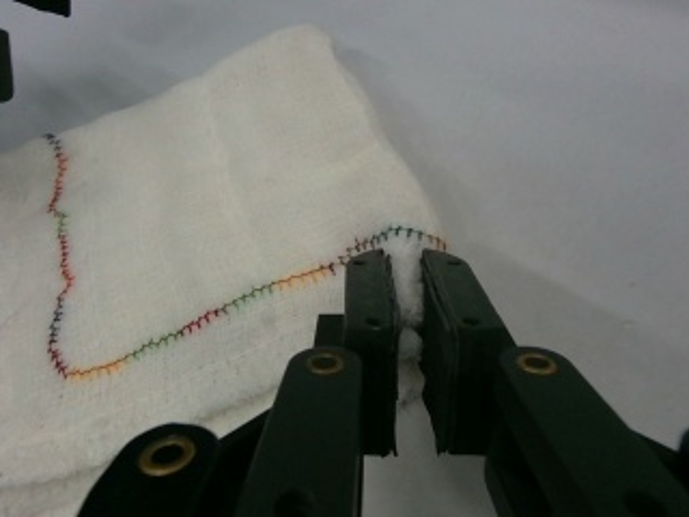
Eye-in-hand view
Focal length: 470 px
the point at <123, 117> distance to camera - 17.7 centimeters
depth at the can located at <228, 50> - not in frame
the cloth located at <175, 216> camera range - 14.0 centimeters
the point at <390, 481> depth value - 10.2 centimeters
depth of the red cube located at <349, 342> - no red cube in view
